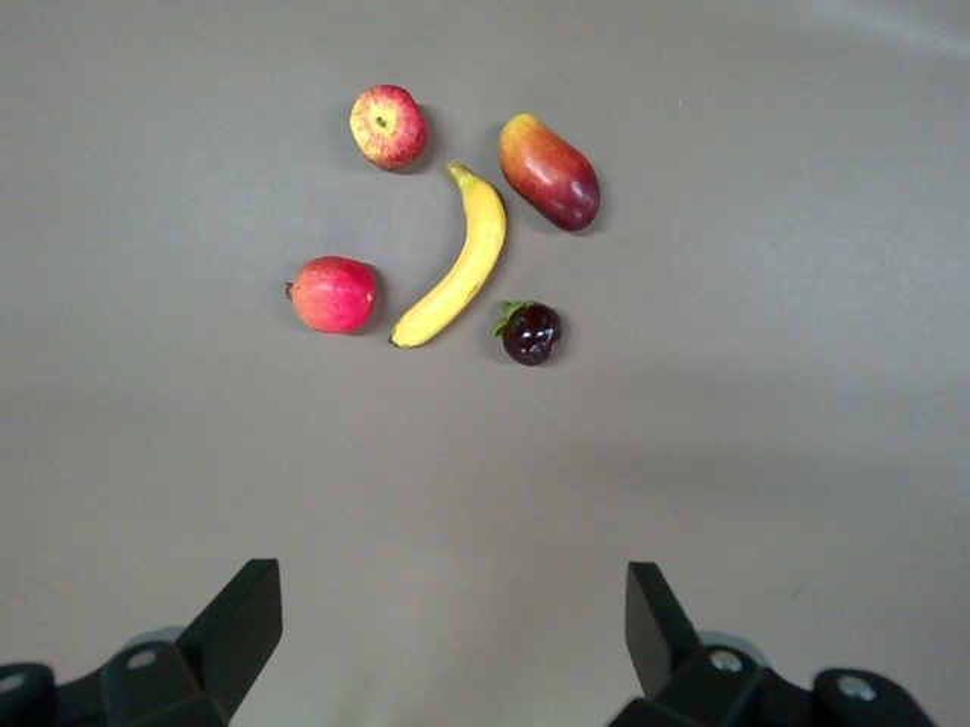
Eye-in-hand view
Query: How wide should I open the fingers to get around the small dark fruit seen at x=529, y=333? In cm, please.
Result: 6.0 centimeters
Query: How far are the small dark fruit seen at x=529, y=333 and the red-and-yellow mango-like fruit seen at x=547, y=170 from each other? In cm, please.
Result: 15.0 centimeters
Query: The banana is how far from the camera? In cm, please.
Result: 57.0 centimeters
Query: Could a parallel gripper set to 15 centimeters close around the red-and-yellow mango-like fruit seen at x=547, y=170? (yes/no)
Result: yes
Query: Measured side to side, is the plain pinkish-red round fruit seen at x=335, y=294 larger than 6.3 centimeters? (yes/no)
Result: yes
Query: The plain pinkish-red round fruit seen at x=335, y=294 — depth? In cm, please.
Result: 54.9 centimeters
Query: how long is the red-and-yellow mango-like fruit seen at x=547, y=170
In cm, please.
Result: 11.7 centimeters
